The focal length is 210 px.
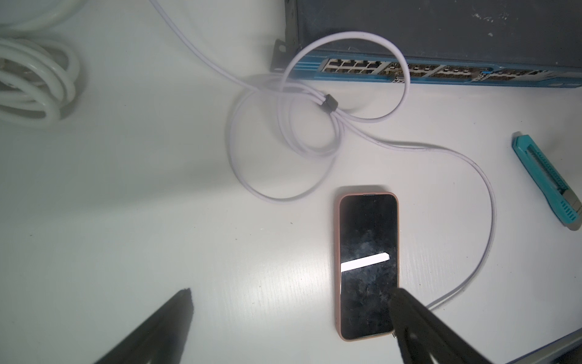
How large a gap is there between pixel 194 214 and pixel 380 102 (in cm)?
23.2

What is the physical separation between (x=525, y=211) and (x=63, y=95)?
53.2 centimetres

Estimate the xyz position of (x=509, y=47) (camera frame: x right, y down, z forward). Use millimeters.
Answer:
(239, -138, 224)

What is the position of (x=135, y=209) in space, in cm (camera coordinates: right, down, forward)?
(-14.1, 2.4, 18.6)

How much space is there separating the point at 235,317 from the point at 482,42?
37.0cm

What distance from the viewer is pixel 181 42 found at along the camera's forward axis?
0.194 m

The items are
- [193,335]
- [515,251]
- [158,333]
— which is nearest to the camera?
[158,333]

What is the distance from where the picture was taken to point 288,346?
0.712ft

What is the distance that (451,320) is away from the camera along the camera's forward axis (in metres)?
0.262

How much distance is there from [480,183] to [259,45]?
31.9 cm

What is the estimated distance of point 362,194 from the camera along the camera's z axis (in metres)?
0.224

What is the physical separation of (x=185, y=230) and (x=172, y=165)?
0.194 feet

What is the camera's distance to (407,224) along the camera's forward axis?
0.813ft

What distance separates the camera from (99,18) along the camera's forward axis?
17.9 cm

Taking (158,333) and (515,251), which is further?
(515,251)

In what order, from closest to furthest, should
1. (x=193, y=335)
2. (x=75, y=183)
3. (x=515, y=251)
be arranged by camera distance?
1. (x=75, y=183)
2. (x=193, y=335)
3. (x=515, y=251)

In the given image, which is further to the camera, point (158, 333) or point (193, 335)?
point (193, 335)

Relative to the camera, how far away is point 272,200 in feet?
0.692

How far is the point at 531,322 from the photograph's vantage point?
0.292 meters

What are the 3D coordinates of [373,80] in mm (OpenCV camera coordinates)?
(94, -108, 234)

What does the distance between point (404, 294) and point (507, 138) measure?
334 mm

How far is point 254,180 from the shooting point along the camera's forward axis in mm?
209

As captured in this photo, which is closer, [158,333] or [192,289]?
[158,333]
